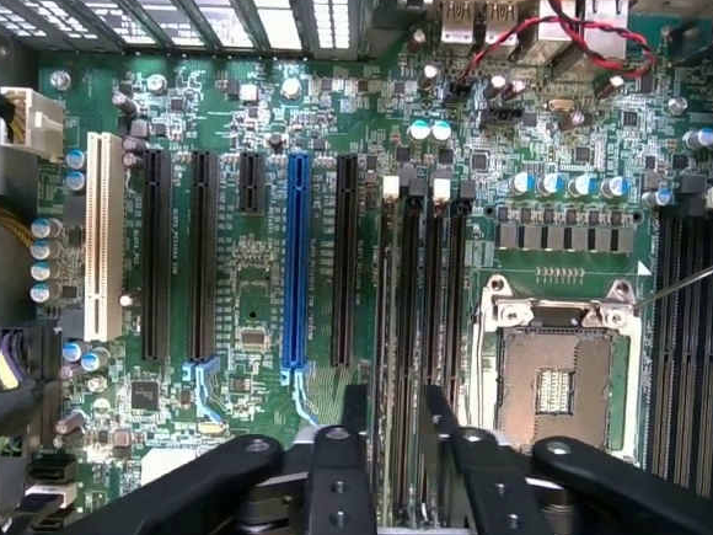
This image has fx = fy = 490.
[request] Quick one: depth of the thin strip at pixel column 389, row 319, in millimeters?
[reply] ~213 millimeters.
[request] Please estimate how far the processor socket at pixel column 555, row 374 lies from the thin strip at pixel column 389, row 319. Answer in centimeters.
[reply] ~7.8 centimeters.
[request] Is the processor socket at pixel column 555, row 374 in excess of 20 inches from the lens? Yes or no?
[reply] No.
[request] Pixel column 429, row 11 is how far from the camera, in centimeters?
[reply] ~19.9 centimeters.
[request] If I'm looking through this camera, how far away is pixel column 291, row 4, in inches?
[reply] ~6.4 inches.
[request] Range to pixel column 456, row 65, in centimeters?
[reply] ~20.9 centimeters.
